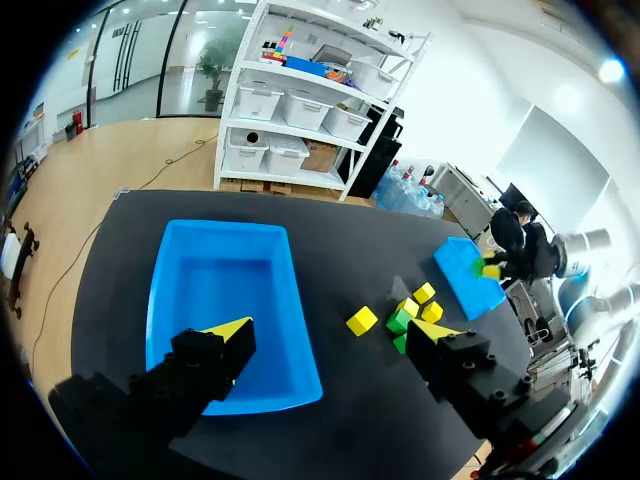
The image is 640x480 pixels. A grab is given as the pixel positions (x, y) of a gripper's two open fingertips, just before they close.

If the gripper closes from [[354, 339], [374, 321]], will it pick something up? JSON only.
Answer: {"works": true}

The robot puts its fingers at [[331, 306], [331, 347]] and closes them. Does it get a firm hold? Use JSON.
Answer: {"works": false, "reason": "misses"}

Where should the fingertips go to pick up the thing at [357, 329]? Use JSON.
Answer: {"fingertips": [[348, 311], [369, 334]]}

